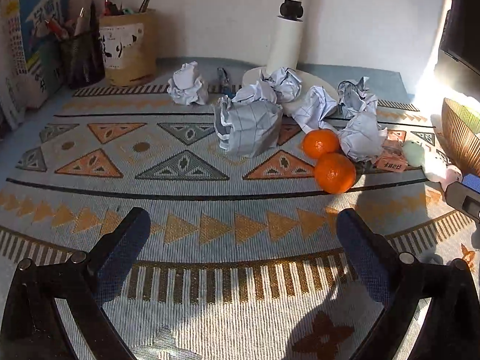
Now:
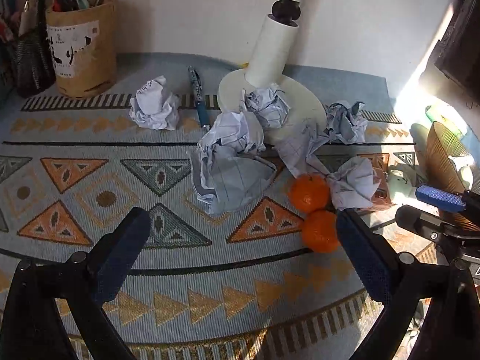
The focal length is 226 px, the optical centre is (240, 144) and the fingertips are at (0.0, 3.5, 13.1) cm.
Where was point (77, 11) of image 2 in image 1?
[125, 15]
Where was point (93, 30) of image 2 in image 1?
[139, 31]
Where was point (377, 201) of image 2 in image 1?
[391, 156]
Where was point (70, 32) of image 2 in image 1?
[120, 31]
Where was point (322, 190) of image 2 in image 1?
[332, 138]
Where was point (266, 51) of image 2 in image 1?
[279, 46]
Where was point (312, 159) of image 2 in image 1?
[325, 124]
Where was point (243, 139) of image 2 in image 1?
[259, 99]
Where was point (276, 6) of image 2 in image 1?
[283, 7]
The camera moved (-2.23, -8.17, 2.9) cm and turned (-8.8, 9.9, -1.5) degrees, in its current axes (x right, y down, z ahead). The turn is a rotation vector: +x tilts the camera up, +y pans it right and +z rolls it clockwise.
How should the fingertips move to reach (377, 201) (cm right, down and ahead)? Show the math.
Same point in image 1: (391, 156)
Lens distortion: too large to triangulate
Estimated depth: about 21.8 cm
Right of the camera: about 15.6 cm
Down from the camera: about 6.4 cm
From the fingertips = (right, down, depth) - fingertips = (15.6, 6.4, 21.8) - (0.0, 3.5, 13.1) = (15.6, 2.9, 8.7) cm
Between the fingers? no
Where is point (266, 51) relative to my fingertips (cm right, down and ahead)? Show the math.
Same point in image 1: (279, 46)
Lens distortion: too large to triangulate
Estimated depth: about 27.1 cm
Right of the camera: about 3.3 cm
Down from the camera: about -12.0 cm
From the fingertips = (right, down, depth) - fingertips = (3.3, -12.0, 27.1) - (0.0, 3.5, 13.1) = (3.3, -15.5, 14.0) cm
Between the fingers? no
